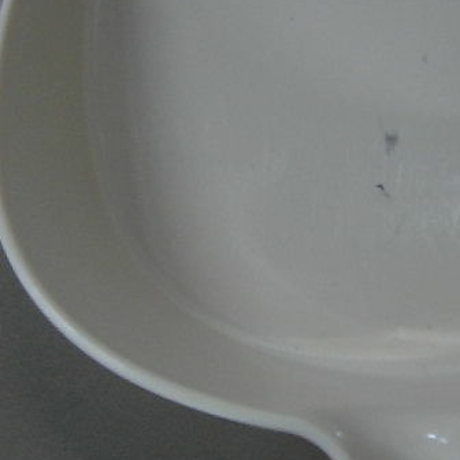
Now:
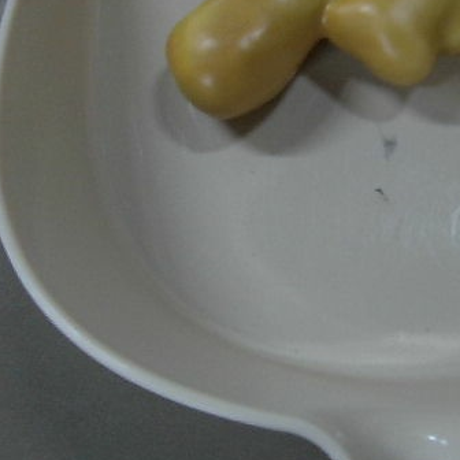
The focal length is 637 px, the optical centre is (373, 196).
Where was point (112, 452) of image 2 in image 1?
[114, 436]
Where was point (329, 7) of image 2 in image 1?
moved
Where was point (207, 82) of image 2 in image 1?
moved
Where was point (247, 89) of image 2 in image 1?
moved
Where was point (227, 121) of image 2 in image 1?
moved
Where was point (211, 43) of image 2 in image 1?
moved
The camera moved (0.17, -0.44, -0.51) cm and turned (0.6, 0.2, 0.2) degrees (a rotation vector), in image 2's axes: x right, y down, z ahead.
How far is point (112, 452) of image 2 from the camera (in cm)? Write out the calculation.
Match in image 1: (114, 436)
Lens distortion: small
Corrected for the turn = (114, 436) rotated by (-0.6, -0.2, -0.2) degrees = (111, 445)
Disparity in y = 445 - 452 = -7 px, too small to triangulate
Depth ≈ 21.4 cm
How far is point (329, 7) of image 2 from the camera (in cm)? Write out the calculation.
Match in image 1: it moved, so can't triangulate
Depth ≈ 19.0 cm
